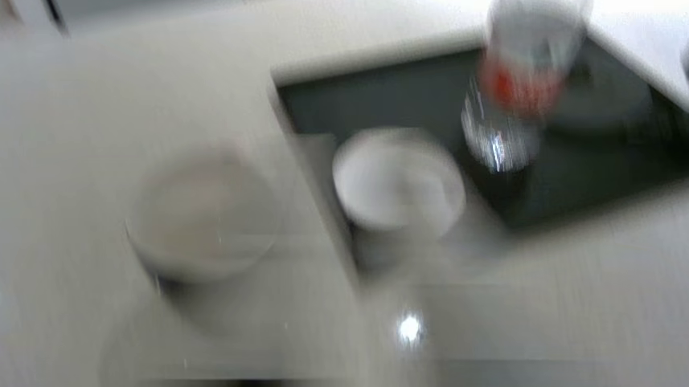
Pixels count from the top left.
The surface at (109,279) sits 38 centimetres from the camera.
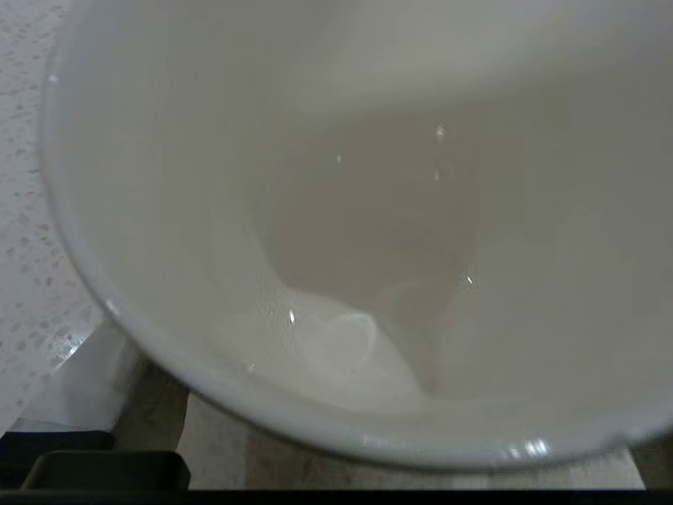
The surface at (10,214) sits 17 centimetres from the camera.
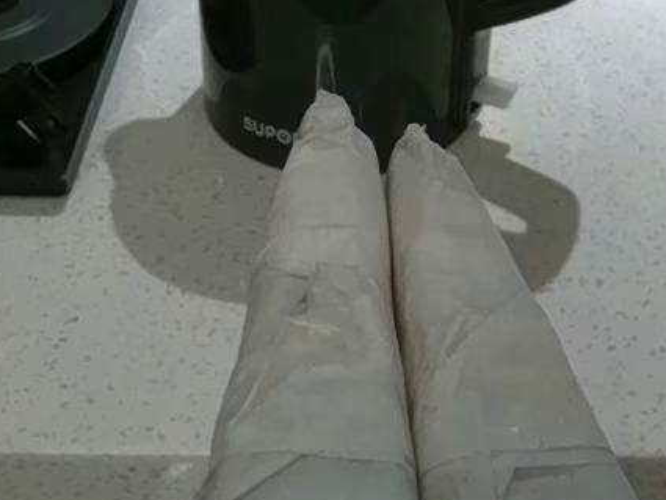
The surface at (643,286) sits 41 centimetres from the camera.
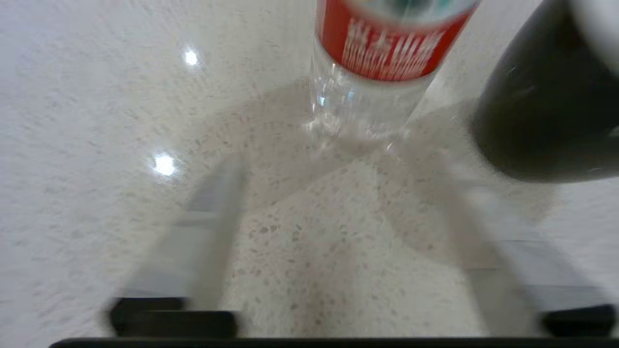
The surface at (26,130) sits 19 centimetres from the camera.
